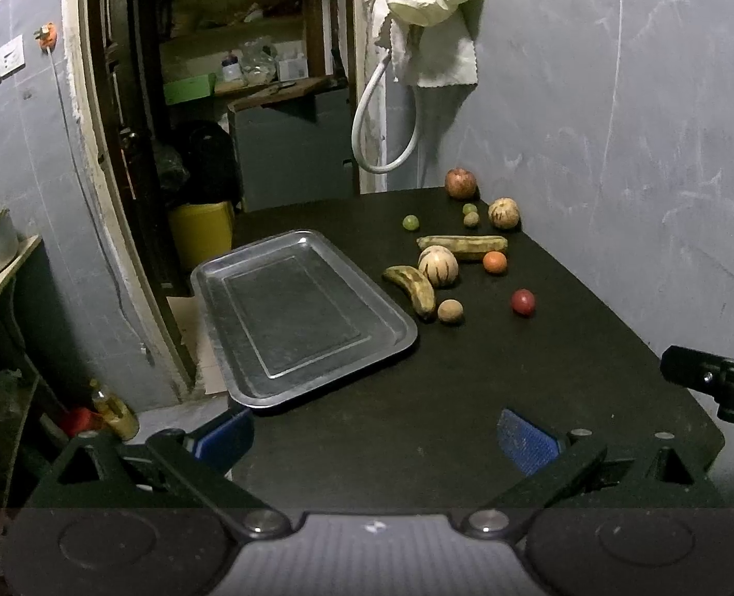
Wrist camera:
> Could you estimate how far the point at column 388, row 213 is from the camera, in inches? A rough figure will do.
27in.
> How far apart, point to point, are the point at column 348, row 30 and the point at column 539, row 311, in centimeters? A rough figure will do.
89cm.
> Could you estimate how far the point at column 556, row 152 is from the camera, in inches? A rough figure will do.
20in.
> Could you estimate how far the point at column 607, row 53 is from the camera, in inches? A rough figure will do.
14in.
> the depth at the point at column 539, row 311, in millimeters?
454mm.
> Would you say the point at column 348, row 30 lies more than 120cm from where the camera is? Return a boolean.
False
